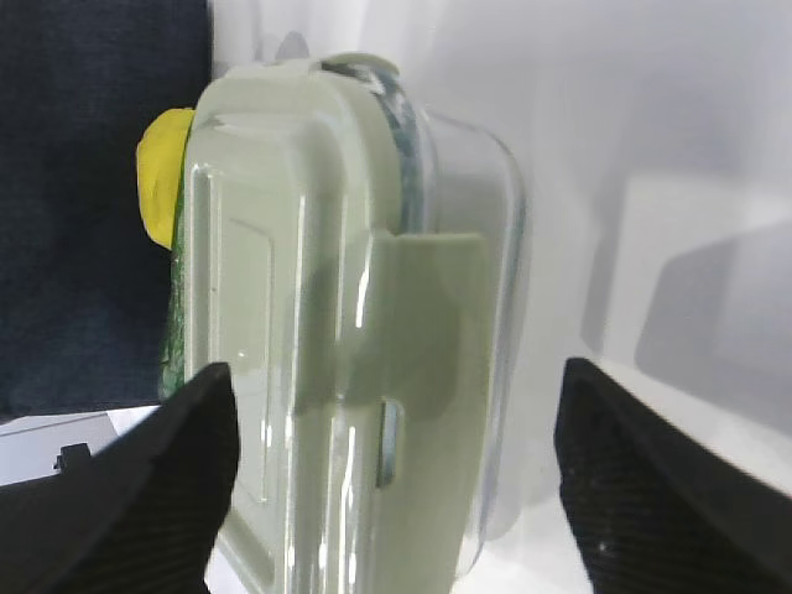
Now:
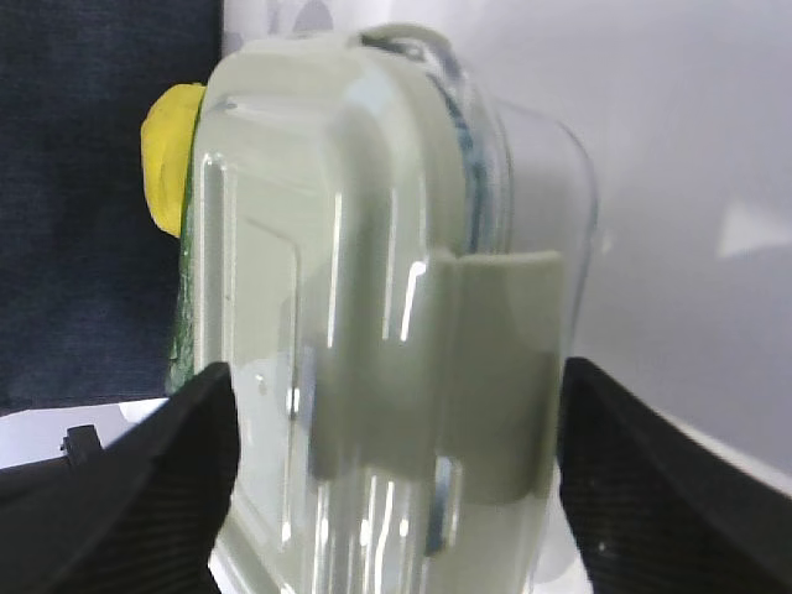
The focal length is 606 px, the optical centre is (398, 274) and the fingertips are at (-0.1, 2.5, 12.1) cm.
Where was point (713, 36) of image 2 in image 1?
[611, 56]
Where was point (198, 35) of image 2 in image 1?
[190, 65]
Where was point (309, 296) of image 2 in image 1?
[281, 280]
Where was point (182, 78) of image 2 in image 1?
[174, 103]
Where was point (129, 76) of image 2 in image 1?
[126, 102]
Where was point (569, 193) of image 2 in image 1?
[499, 192]
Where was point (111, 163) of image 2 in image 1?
[108, 181]
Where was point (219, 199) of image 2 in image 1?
[206, 203]
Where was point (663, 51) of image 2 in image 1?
[574, 70]
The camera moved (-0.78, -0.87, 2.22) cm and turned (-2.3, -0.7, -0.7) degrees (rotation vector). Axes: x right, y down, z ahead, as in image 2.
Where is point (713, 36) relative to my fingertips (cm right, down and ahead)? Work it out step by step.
Same point in image 1: (611, 56)
Lens distortion: small
With the camera's turn undone = (611, 56) rotated by (2.3, 0.7, 0.7) degrees = (626, 30)
Disparity in x = 626 − 713 = -87 px
Pixels from centre = 626 − 398 = 228 px
Depth = (focal length × move right − pixels from centre × move ahead) / disparity = (606 × (-0.78) − 228 × 2.22) / (-87) = (-472.68 − 506.16) / (-87) = -978.84 / (-87) = 11.3 cm
Right of the camera = (x − centre x) × depth / focal length = (713 − 398) × 11.3 / 606 = 5.9 cm
Down from the camera = (y − centre y) × depth / focal length = (36 − 274) × 11.3 / 606 = -4.4 cm
From the fingertips = (right, down, depth) − fingertips = (5.9, -4.4, 11.3) − (-0.1, 2.5, 12.1) = (6.0, -6.9, -0.8) cm
Would closing now pinch that exact spot? no
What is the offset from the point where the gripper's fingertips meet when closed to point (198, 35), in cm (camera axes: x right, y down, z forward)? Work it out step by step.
Same point in image 1: (190, 65)
Lens distortion: small
With the camera's turn undone = (190, 65) rotated by (2.3, 0.7, 0.7) degrees = (198, 36)
Disparity in y = 36 − 35 = 1 px, too small to triangulate
Estimated depth ≈ 28.5 cm
Right of the camera ≈ -9.3 cm
Down from the camera ≈ -11.1 cm
From the fingertips = (right, down, depth) − fingertips = (-9.3, -11.1, 28.5) − (-0.1, 2.5, 12.1) = (-9.2, -13.6, 16.4) cm
Would closing now pinch that exact spot? no
